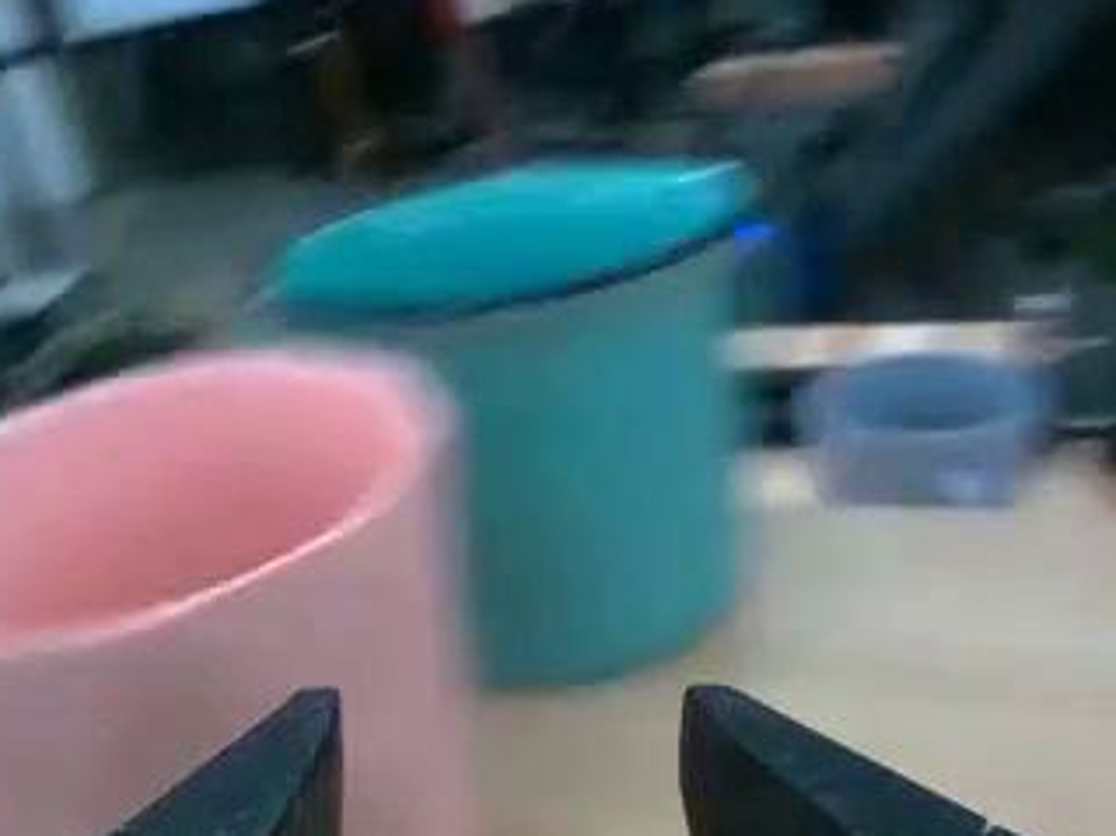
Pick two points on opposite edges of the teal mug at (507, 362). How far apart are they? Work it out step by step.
Actual size ≈ 14.8 cm
Edge pixels: (507, 173), (507, 687)
Apparent size = 687 - 173 = 514 px
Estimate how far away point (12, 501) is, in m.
0.191
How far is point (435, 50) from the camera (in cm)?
424.2
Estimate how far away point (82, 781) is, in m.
0.156
